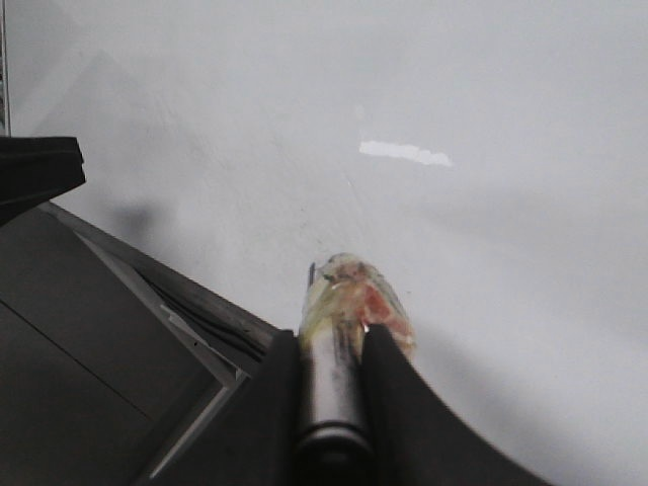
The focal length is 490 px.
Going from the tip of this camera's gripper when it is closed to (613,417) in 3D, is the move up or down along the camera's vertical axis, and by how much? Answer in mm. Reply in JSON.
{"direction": "down", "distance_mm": 52}

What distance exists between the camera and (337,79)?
318 mm

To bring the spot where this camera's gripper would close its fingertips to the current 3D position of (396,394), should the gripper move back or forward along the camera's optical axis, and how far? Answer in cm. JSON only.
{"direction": "back", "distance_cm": 3.5}

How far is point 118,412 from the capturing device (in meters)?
1.229

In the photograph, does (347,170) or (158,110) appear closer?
(347,170)

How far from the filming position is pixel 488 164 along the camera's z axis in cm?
25.4

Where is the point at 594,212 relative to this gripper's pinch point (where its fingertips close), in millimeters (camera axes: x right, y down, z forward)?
(118, -41, 105)

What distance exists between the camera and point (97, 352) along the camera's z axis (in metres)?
1.126

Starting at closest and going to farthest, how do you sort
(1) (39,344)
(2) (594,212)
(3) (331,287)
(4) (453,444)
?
1. (4) (453,444)
2. (3) (331,287)
3. (2) (594,212)
4. (1) (39,344)

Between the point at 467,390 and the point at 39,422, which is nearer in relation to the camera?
the point at 467,390

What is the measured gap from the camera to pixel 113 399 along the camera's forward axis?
1203mm

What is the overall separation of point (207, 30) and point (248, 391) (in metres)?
0.381

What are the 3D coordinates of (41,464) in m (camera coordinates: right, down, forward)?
(-0.654, 0.528, 1.137)

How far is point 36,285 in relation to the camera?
3.221 ft

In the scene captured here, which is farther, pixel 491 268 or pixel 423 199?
pixel 423 199

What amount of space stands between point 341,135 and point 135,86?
273 mm

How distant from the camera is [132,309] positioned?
3.730 feet

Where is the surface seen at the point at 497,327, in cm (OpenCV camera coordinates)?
(8.8, 5.0, 26.0)

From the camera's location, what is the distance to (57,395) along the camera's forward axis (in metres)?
1.099

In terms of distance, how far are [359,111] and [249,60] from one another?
0.381 feet

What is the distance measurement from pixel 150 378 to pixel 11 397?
304mm

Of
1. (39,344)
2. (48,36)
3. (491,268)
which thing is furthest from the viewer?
(39,344)

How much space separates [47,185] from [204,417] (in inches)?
47.38

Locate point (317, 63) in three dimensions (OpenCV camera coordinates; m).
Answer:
(-0.007, -0.112, 0.328)

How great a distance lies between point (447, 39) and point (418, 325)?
16.1 cm

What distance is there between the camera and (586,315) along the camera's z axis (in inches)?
9.01

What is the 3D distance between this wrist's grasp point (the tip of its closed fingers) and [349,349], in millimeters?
10
